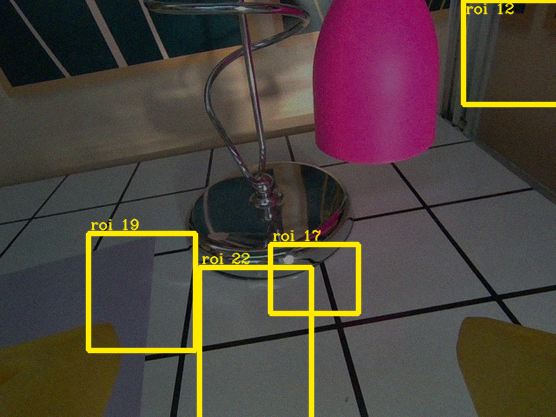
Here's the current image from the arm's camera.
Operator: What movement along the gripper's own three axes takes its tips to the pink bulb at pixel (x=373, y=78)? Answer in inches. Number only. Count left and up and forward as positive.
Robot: -2.0, +2.1, +5.3
